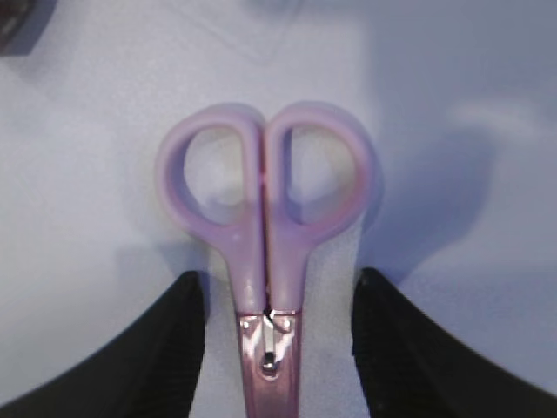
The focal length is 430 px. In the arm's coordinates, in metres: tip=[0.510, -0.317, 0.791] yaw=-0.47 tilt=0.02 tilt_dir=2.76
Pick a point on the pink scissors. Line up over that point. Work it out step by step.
Pink scissors: at (265, 218)
Going straight down, the gripper lands at: (276, 282)
Error right in the picture ≈ -0.003 m
Error up in the picture ≈ 0.022 m
Picture right, in the arm's axes = (cos(yaw), sin(yaw)) = (cos(-0.47), sin(-0.47)) = (0.892, -0.453)
Picture up, in the arm's axes = (-sin(yaw), cos(yaw)) = (0.453, 0.892)
Move = error right × picture right + error up × picture up = -0.003 × (0.892, -0.453) + 0.022 × (0.453, 0.892) = (0.007, 0.021) m
Target = tip + move = (0.510, -0.317) + (0.007, 0.021) = (0.517, -0.296) m
Length of the move = √(0.007² + 0.021²) = 0.022 m
Lined up already (within 0.02 m)? 0.022 ≥ 0.02, so no
